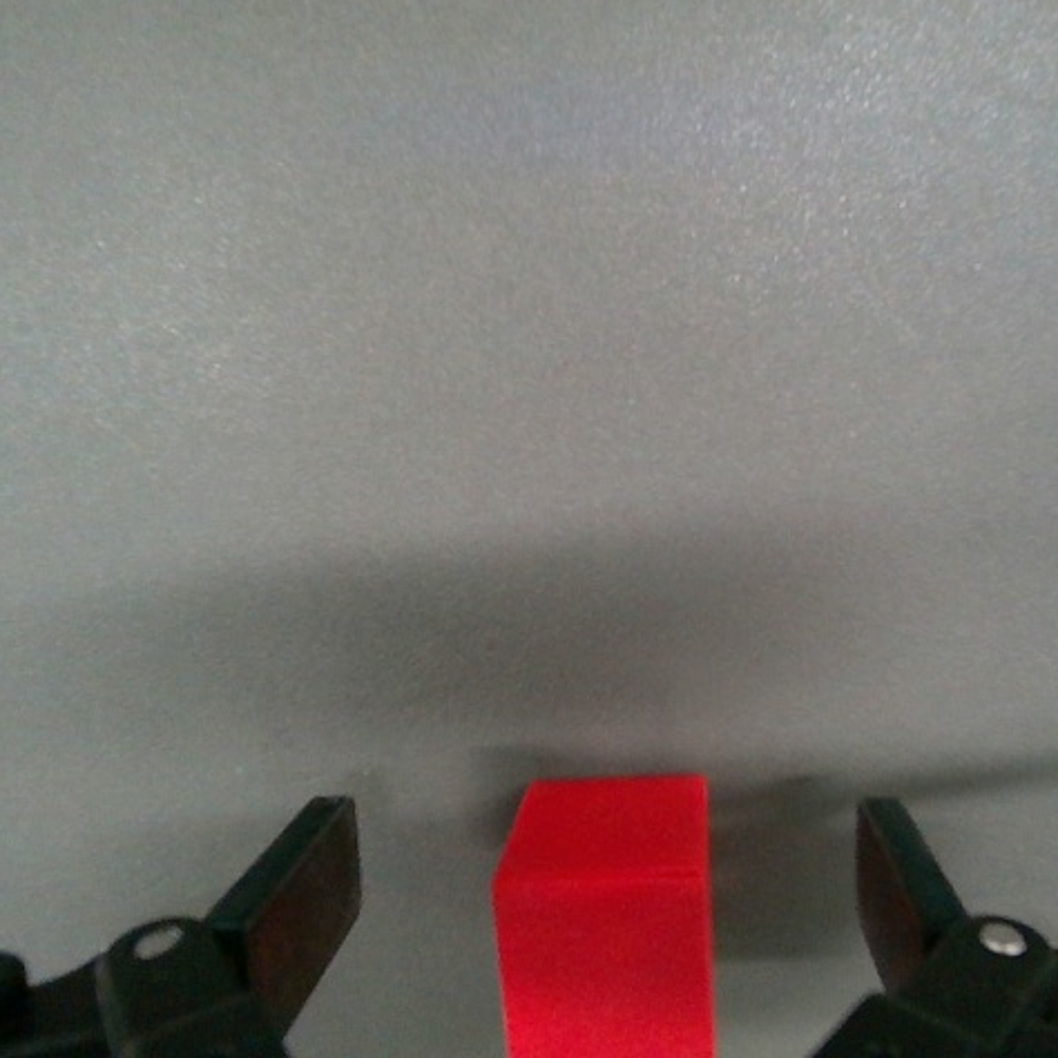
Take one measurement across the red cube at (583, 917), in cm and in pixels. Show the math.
Real size ≈ 3.3 cm
Opposite edges: (494, 920), (713, 915)
Size in the image = √((713 − 494)² + (920 − 915)²) = 219 px
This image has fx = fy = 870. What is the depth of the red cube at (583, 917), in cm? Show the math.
Distance = focal length × real size / size in the image = 870 × 3.3 / 219 = 13.1 cm
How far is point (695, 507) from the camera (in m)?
0.161
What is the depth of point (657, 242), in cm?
15.4
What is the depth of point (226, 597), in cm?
16.7
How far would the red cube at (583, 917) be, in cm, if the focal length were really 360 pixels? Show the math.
Distance = focal length × real size / size in the image = 360 × 3.3 / 219 = 5.4 cm
